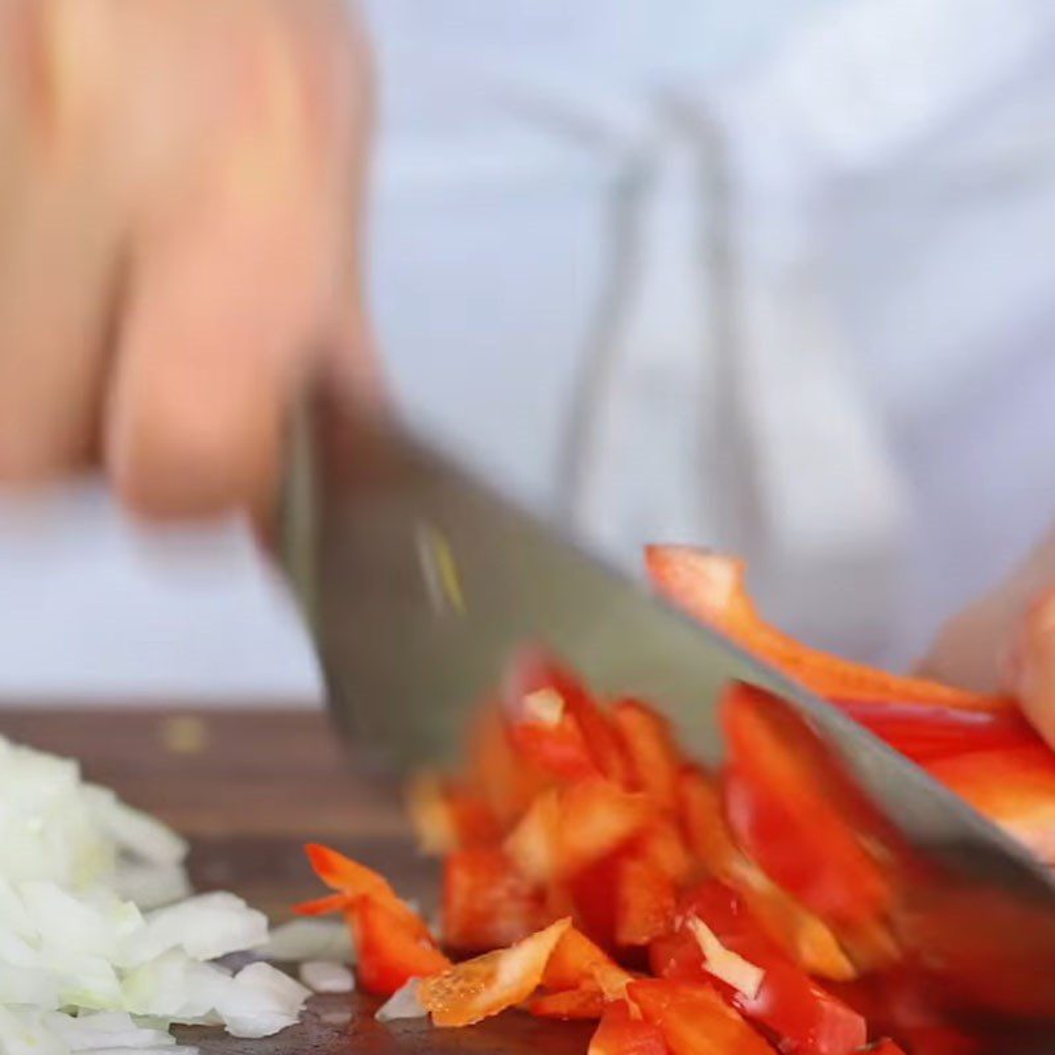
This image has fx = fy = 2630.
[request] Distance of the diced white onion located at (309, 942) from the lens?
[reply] I'd estimate 30.8cm.
